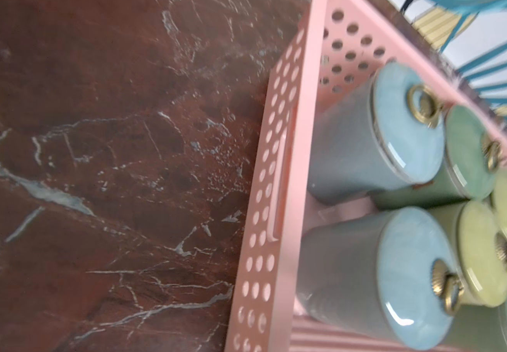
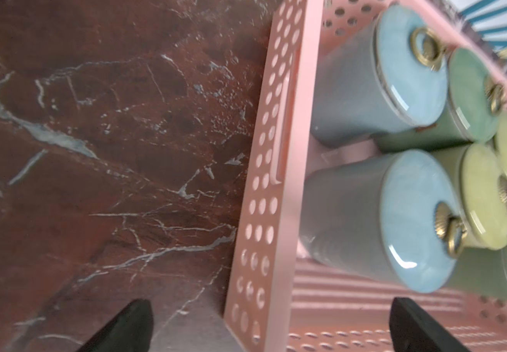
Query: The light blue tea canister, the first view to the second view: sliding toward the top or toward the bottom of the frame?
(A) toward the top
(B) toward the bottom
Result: (A) toward the top
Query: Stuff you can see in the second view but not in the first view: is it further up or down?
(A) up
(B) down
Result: (B) down
